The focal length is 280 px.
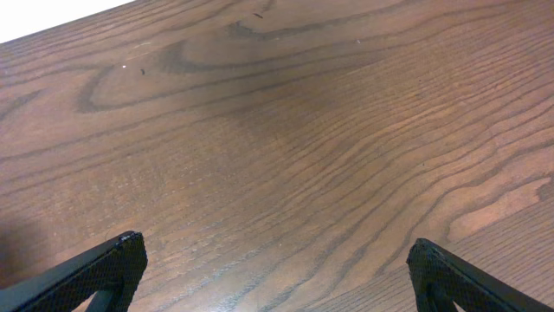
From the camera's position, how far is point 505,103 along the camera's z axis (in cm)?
28.9

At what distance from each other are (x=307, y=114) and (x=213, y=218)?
13.4 centimetres

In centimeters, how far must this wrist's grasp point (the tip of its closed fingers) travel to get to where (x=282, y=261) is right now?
17.0

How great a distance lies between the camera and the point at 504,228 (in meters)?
0.27

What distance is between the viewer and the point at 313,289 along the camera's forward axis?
250 millimetres

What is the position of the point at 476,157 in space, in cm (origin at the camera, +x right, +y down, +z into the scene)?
(20.1, 0.2, 27.7)

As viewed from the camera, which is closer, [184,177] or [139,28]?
[184,177]

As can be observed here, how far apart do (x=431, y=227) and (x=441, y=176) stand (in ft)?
0.17

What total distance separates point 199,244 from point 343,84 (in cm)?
20.8

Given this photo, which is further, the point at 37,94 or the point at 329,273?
the point at 37,94

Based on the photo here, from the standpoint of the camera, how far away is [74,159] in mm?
263

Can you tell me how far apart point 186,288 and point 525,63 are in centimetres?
41.1

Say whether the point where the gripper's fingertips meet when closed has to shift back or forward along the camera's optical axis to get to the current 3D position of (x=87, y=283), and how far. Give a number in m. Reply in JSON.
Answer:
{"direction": "back", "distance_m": 0.024}

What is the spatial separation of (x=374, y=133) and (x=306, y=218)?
0.11 m

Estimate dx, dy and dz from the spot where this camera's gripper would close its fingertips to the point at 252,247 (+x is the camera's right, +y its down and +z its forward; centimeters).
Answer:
(-2.0, 4.9, 16.0)

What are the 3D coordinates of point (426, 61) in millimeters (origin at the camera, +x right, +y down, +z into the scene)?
(160, -98, 294)

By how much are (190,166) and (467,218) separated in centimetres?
26.7

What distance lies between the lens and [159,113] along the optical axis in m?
0.27

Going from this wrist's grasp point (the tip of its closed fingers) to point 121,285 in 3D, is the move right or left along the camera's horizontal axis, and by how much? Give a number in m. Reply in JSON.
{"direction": "left", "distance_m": 0.046}

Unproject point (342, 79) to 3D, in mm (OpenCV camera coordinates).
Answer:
(70, -77, 287)

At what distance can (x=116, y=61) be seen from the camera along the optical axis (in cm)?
28.2

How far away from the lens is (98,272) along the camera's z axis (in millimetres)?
74

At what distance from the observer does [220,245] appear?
0.25 meters

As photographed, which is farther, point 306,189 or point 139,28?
point 139,28

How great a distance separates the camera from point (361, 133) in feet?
0.91
